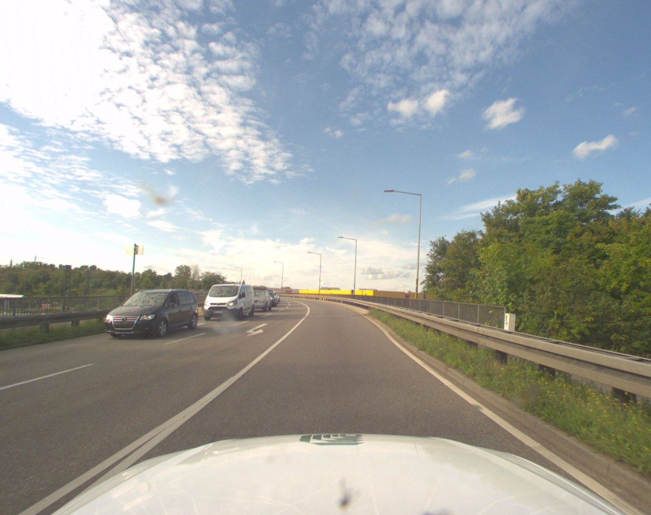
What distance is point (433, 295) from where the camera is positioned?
25377mm

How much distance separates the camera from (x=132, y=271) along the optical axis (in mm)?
17030

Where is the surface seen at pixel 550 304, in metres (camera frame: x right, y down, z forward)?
(6.77, 1.41, 11.34)

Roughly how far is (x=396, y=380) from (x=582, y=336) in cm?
798

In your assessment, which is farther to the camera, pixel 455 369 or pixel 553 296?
pixel 553 296

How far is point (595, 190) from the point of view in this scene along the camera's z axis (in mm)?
24005

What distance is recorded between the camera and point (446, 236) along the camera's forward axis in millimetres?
27198

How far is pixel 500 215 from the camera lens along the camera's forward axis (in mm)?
24449

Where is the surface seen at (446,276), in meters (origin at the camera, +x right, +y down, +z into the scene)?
(8.72, 1.38, 27.37)

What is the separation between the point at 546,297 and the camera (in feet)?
38.2

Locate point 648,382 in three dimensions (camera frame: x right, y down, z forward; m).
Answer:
(2.85, 1.09, 3.28)

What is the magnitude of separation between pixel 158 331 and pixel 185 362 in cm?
499

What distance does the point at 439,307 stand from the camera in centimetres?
2066

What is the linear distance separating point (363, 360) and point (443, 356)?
170 centimetres

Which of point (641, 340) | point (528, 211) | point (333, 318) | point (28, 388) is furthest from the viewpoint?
point (528, 211)

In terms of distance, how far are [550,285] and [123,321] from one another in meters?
13.4

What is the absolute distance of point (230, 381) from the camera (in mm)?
6347

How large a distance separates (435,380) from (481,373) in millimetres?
800

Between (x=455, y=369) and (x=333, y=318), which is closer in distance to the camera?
(x=455, y=369)

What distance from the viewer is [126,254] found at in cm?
1725

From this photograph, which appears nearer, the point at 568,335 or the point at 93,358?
the point at 93,358

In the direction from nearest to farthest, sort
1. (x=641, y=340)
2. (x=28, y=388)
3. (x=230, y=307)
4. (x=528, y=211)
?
(x=28, y=388) < (x=641, y=340) < (x=230, y=307) < (x=528, y=211)

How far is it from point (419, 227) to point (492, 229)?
5.91 metres
